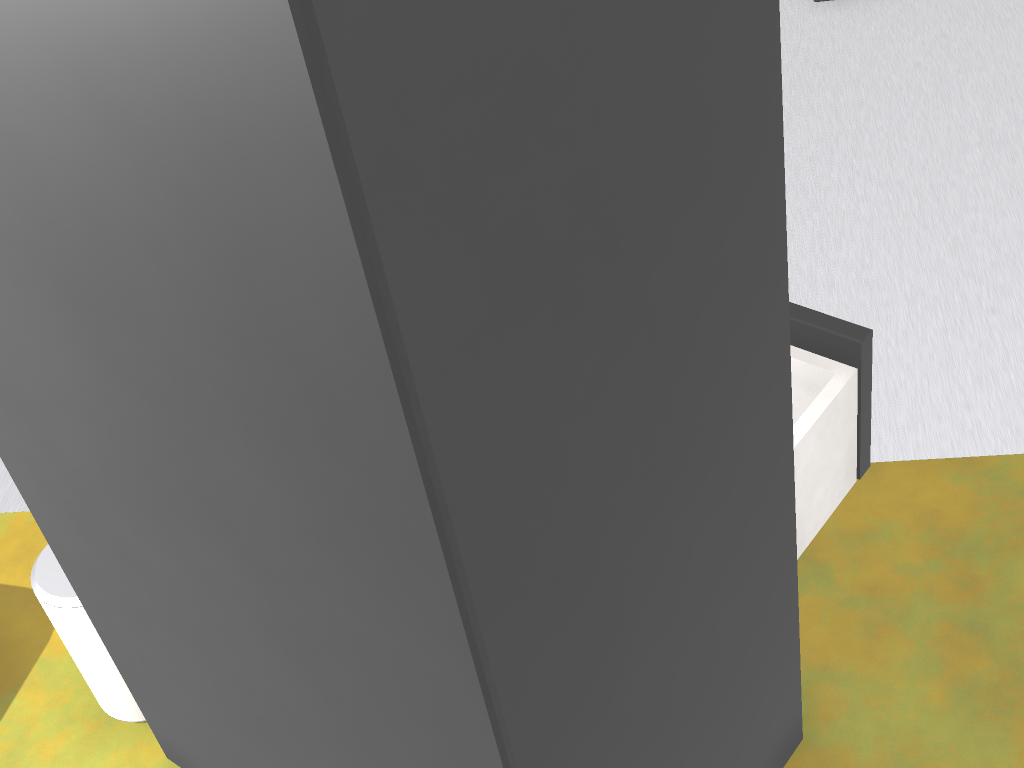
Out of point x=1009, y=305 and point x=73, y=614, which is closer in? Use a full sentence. Out of point x=1009, y=305 and point x=73, y=614, closest to the camera is point x=73, y=614.
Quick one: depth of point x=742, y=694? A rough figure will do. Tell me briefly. The z-distance from the camera to point x=742, y=694 is 29 inches.
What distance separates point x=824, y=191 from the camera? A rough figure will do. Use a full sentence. The distance between the camera and point x=824, y=191 comes out to 96 inches.
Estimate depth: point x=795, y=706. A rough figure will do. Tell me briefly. Looking through the camera, point x=795, y=706 is about 32 inches away.
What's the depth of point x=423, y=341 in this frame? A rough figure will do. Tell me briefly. Measured from the camera, point x=423, y=341 is 17 inches away.
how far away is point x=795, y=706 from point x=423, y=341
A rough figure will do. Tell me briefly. Point x=423, y=341 and point x=795, y=706 sit about 18 inches from each other.
